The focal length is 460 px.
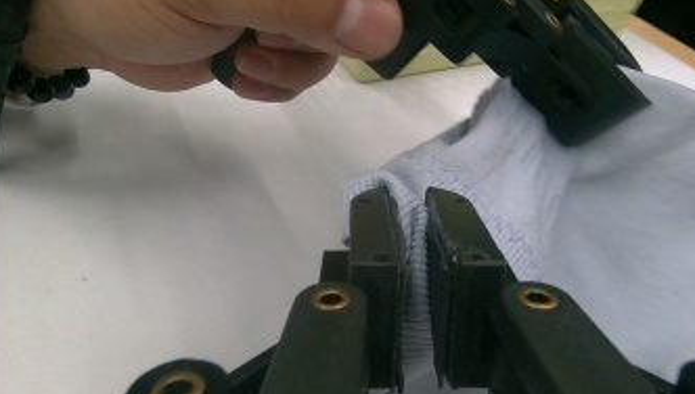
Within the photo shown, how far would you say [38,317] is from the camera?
0.163 meters

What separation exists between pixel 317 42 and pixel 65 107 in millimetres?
180

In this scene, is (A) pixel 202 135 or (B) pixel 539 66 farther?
(A) pixel 202 135

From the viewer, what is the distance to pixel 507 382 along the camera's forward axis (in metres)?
0.069

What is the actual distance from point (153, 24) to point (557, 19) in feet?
0.400

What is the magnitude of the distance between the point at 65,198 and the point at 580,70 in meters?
0.205

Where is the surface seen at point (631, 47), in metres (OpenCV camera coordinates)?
(0.256, -0.135, 0.397)

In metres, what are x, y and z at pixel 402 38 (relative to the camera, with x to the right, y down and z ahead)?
(0.017, -0.048, 0.136)

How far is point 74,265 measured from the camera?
0.179 metres

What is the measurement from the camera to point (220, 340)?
0.542 feet

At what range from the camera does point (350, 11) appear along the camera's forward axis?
11.7 centimetres

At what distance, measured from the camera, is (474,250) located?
0.076 metres

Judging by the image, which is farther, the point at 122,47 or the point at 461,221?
the point at 122,47

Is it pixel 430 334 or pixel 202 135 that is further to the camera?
pixel 202 135

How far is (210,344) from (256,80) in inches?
3.87

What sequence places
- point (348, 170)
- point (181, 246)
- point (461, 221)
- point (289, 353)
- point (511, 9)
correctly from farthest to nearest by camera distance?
point (348, 170)
point (181, 246)
point (511, 9)
point (461, 221)
point (289, 353)

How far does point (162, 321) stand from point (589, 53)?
0.164m

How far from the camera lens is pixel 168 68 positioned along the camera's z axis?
0.551ft

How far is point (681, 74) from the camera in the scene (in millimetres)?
373

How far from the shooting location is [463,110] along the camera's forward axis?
290 millimetres

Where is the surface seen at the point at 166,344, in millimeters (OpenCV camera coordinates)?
(-63, 52, 162)

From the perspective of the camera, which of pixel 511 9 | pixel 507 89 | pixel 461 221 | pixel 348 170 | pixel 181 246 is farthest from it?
pixel 348 170
